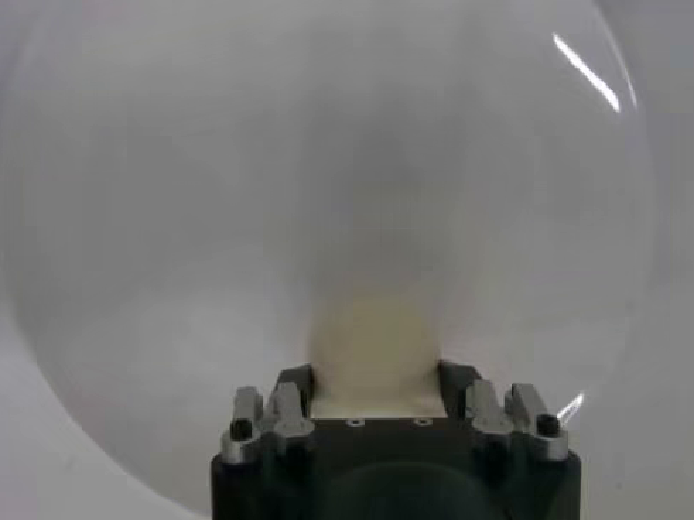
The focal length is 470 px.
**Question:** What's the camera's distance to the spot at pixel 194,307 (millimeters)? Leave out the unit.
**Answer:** 228

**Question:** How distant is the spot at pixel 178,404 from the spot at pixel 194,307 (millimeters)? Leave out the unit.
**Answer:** 49

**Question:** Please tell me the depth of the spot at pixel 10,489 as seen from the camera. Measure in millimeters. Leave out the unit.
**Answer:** 227

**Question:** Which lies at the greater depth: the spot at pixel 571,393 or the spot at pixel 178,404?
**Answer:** spot at pixel 571,393

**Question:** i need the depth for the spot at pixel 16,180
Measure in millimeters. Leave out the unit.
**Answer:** 196

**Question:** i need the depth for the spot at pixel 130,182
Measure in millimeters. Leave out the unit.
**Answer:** 215

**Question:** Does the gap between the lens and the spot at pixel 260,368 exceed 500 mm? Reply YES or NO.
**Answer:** NO

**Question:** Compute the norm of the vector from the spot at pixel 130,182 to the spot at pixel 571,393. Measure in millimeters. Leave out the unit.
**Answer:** 259

